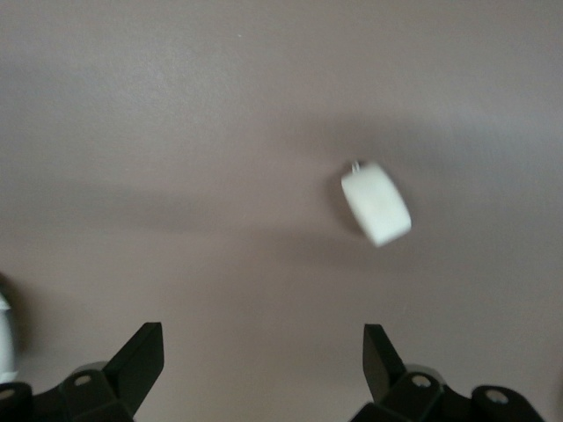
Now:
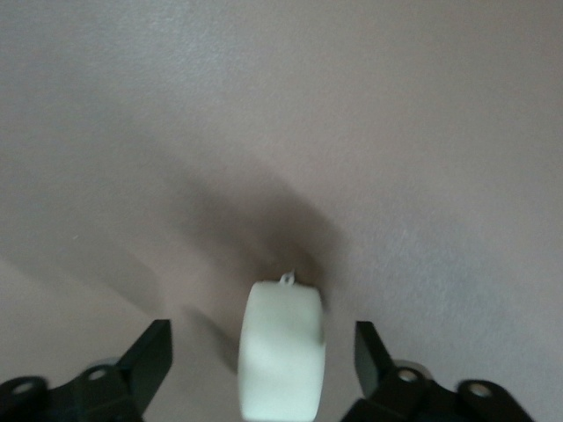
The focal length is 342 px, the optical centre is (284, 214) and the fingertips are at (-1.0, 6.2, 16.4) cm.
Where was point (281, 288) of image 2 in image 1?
[353, 173]
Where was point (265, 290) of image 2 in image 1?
[346, 179]
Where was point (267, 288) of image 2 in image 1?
[347, 177]
